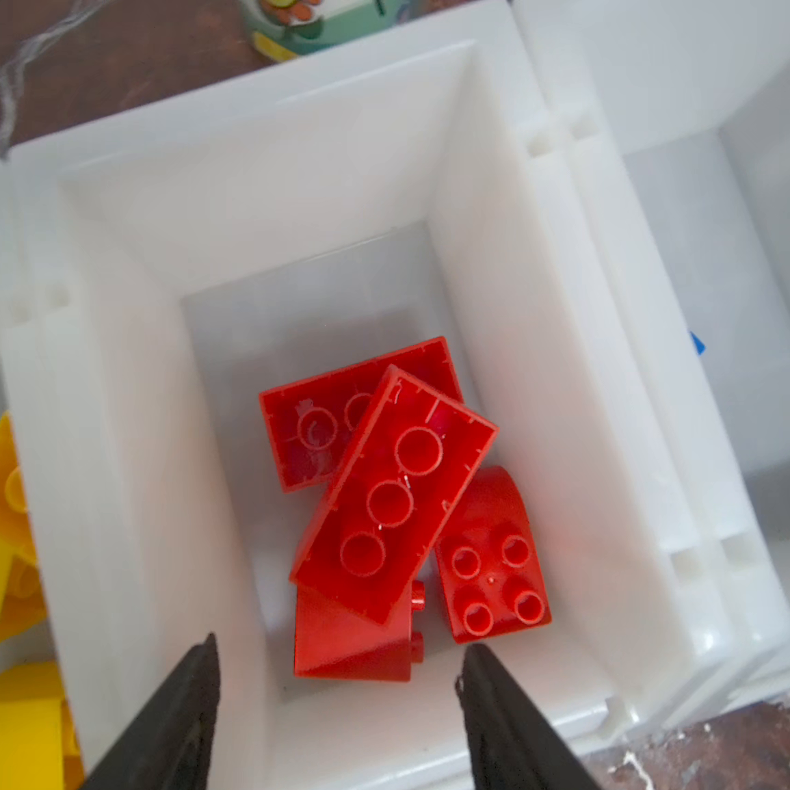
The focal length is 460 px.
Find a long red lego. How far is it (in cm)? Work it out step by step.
Location: (420, 442)
Endpoints: (336, 602), (445, 394)
Size in pixels = √((445 - 336)² + (602 - 394)²) = 235 px
Real size ≈ 6.3 cm
Depth = focal length · real size / size in pixels = 460 · 6.3 / 235 = 12.3 cm
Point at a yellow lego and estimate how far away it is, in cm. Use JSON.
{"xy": [10, 771], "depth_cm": 13.6}
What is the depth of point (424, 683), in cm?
14.7
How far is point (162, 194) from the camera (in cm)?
12.2
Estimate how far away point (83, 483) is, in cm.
10.2
